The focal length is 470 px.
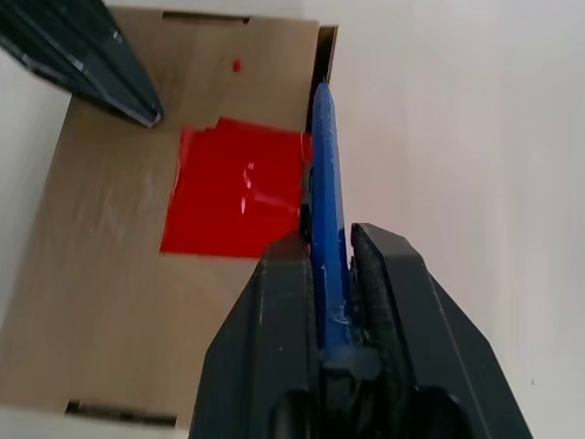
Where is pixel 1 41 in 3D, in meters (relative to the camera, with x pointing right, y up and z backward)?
(-0.085, 0.052, -0.137)

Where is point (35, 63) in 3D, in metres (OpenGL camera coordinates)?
(-0.076, 0.046, -0.138)

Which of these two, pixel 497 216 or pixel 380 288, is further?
pixel 497 216

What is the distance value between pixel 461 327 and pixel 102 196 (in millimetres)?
119

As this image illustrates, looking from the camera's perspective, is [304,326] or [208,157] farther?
[208,157]

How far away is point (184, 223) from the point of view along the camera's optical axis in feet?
0.46

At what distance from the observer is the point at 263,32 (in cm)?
16.5

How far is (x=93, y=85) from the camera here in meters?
0.14

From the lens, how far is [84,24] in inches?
5.49

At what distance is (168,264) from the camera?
0.14 meters

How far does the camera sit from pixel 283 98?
15.6 cm

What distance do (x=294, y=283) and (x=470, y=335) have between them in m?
0.03

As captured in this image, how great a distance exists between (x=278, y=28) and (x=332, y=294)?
4.84 inches

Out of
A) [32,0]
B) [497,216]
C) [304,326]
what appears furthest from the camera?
[497,216]

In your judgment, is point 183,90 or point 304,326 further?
point 183,90

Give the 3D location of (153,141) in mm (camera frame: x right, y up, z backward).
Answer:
(-45, 26, -153)

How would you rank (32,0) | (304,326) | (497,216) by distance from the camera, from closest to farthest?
(304,326)
(32,0)
(497,216)

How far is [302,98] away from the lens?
156mm

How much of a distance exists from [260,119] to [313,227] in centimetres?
7.7

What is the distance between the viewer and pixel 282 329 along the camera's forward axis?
62mm

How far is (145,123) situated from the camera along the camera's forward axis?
151 mm

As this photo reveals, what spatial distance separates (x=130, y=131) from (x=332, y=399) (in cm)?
12.2

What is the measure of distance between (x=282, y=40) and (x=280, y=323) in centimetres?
12.7
